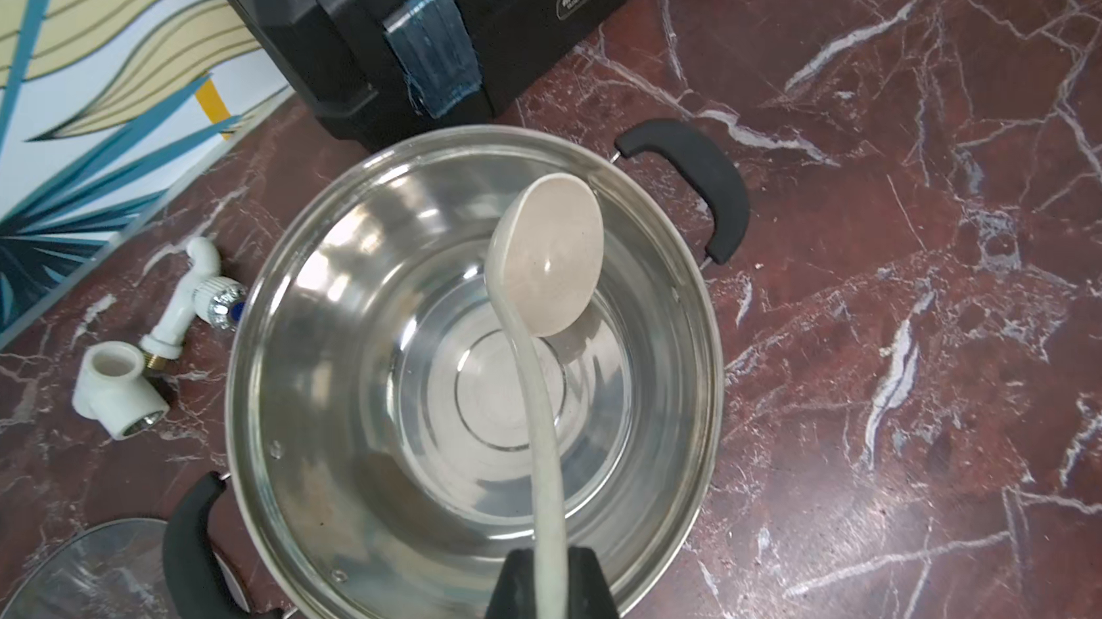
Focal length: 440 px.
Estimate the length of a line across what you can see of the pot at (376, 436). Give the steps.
Physical size: about 25.6 cm
Edges: (233, 483), (709, 302)
Size in the image = sqrt((709 - 233)^2 + (483 - 302)^2) = 509 px
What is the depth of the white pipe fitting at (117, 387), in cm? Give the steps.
Physical size: about 5.8 cm
Edges: (75, 409), (142, 375)
Size in the image = sqrt((142 - 75)^2 + (409 - 375)^2) = 75 px
Distance = focal length * physical size / size in the image = 440 * 5.8 / 75 = 34.0 cm
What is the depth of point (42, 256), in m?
0.409
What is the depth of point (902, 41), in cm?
35.9
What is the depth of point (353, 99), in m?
0.274
